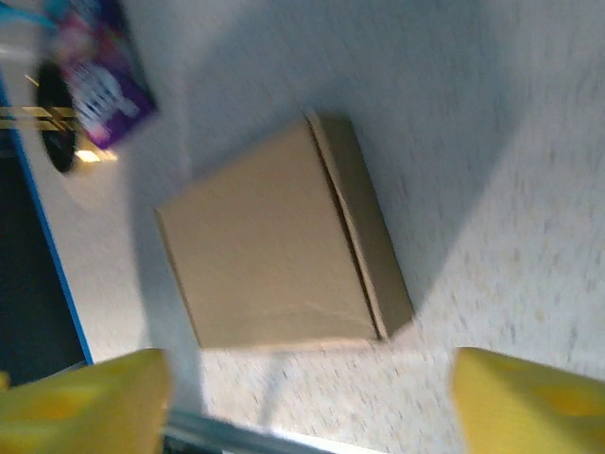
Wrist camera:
I'm trying to figure out the layout here. Is the box @ column 278, row 241 on the left or the right of the purple snack packet @ column 93, row 51 in the photo? Answer: right
Is a finger opening of 200 millimetres too small for the box @ column 278, row 241? Answer: No
The purple snack packet @ column 93, row 51 is fixed in place. Closer to the camera or farther from it: which way does the box @ column 278, row 241 have to go to reach it? Answer: farther
Image-space vertical direction of the box @ column 278, row 241 relative to the purple snack packet @ column 93, row 51: up or down? Answer: down
